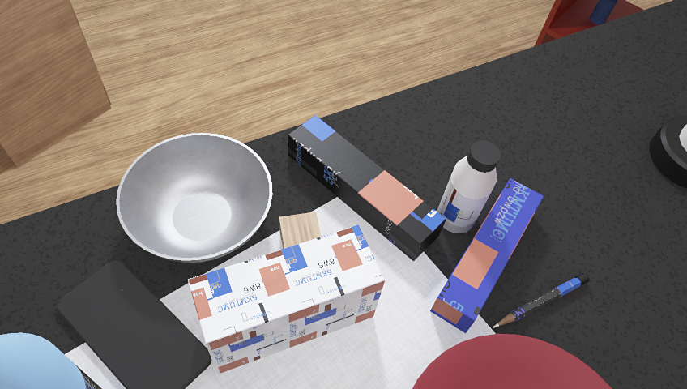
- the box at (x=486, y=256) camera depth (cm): 58.2
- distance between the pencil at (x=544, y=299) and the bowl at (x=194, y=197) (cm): 39.8
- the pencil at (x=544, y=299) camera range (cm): 59.0
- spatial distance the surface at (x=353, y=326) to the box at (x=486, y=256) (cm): 15.5
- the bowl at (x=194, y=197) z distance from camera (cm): 63.6
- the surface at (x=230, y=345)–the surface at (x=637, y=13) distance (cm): 80.9
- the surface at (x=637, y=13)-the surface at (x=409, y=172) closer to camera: surface at (x=409, y=172)
